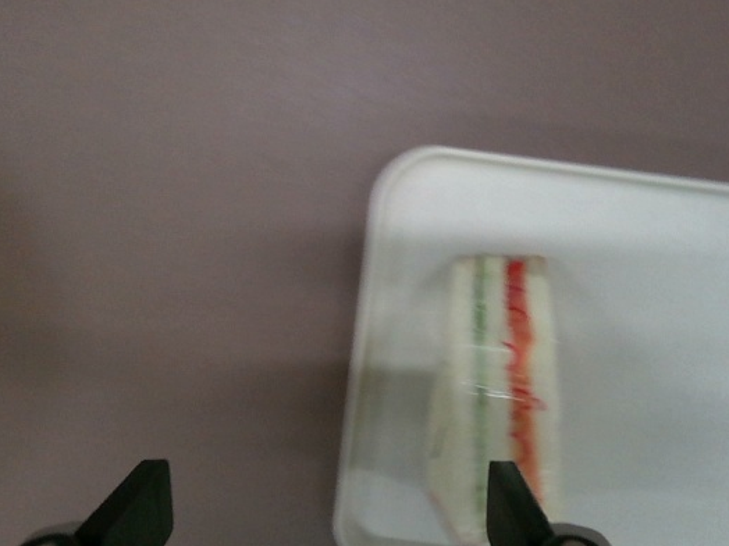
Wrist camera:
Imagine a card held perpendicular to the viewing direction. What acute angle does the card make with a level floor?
12°
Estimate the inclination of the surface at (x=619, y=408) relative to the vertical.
89°
